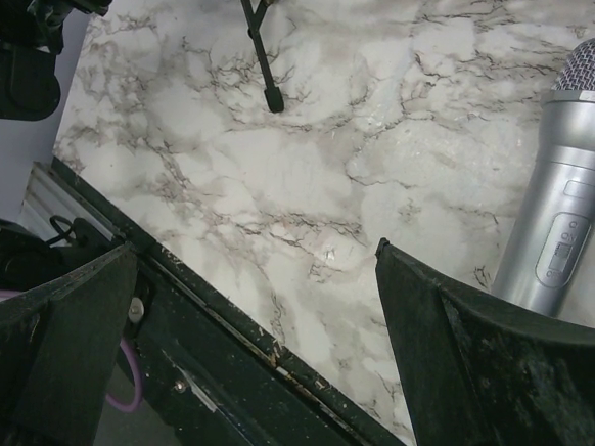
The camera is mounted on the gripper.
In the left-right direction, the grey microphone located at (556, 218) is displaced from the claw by 146 mm to the right.
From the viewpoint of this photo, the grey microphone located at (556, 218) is 195 mm away.
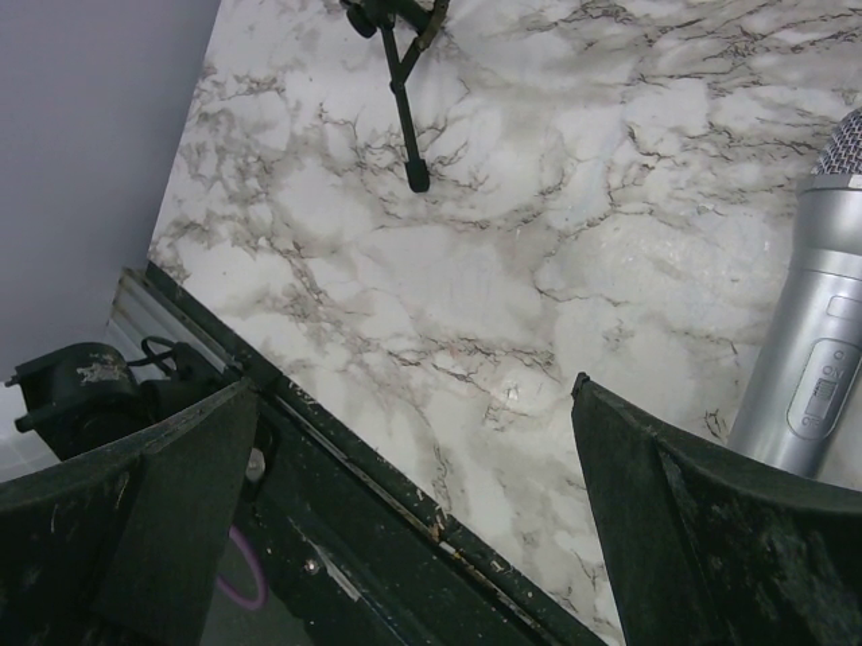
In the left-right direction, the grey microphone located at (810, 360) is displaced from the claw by 144 mm to the right.
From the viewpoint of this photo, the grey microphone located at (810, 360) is 192 mm away.
